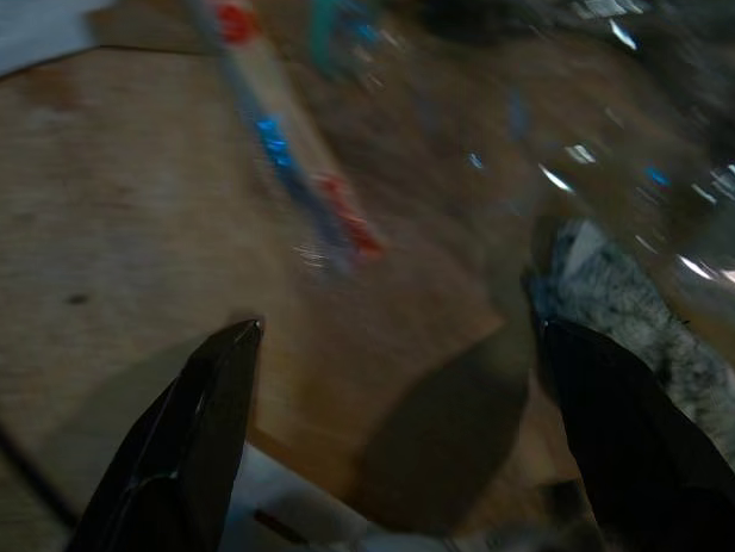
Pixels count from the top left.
**Need depth of point (135, 434) from the camera. Answer in a sentence.**
In this image, the depth of point (135, 434) is roughly 7.7 centimetres.

**How much distance separates the camera from point (149, 417)? Answer in a sentence.**
Point (149, 417) is at a depth of 7.9 centimetres.

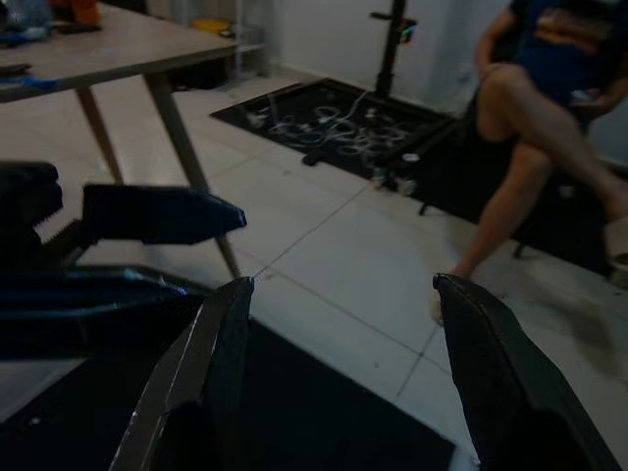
**Need depth of point (496, 110) from the camera. Answer in a sentence.**
In this image, the depth of point (496, 110) is roughly 108.6 centimetres.

**How much distance separates the camera from point (100, 75)? Answer in a sentence.**
Point (100, 75) is at a depth of 67.2 centimetres.

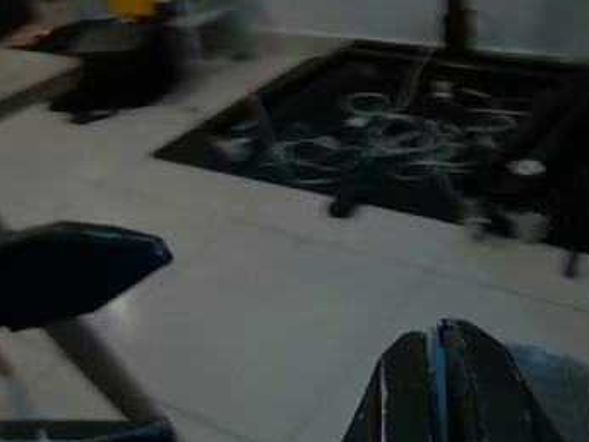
**Need depth of point (490, 228) from the camera. Answer in a sentence.**
In this image, the depth of point (490, 228) is roughly 148.2 centimetres.

**How much distance separates the camera from point (154, 257)? Answer in a sentence.**
Point (154, 257) is at a depth of 21.8 centimetres.

